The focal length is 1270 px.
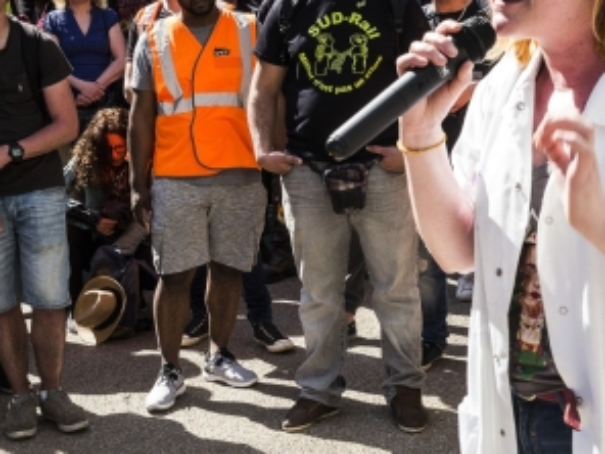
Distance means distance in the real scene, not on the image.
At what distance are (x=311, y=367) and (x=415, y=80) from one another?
11.3 feet

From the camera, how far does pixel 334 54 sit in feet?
17.6

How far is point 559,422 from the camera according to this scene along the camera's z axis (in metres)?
2.33

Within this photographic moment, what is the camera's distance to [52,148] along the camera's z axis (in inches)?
218

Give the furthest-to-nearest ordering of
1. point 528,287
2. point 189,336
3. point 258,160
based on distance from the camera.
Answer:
1. point 189,336
2. point 258,160
3. point 528,287

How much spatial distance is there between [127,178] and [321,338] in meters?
2.20

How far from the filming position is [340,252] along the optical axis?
5.57 m

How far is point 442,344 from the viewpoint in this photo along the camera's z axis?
254 inches

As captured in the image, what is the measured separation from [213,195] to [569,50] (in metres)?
3.76

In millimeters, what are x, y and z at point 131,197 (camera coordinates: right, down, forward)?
(-890, -156, 6732)

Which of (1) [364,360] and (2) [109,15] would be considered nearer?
(1) [364,360]

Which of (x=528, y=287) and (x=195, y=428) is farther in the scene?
(x=195, y=428)

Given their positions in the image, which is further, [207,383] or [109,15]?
[109,15]

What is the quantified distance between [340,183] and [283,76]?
0.58m

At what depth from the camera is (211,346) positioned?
6.28 meters

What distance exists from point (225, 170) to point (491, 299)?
12.0 feet

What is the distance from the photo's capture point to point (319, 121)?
17.7 ft

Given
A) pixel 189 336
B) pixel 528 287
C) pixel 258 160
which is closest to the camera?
pixel 528 287

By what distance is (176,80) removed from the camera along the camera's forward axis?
19.2 ft

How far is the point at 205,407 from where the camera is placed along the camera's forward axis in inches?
231

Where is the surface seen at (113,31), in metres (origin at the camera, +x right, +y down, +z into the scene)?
(-1.18, -1.23, 8.06)

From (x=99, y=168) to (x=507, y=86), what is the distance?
5.13 m

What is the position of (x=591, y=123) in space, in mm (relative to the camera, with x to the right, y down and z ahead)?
(457, -163, 1983)
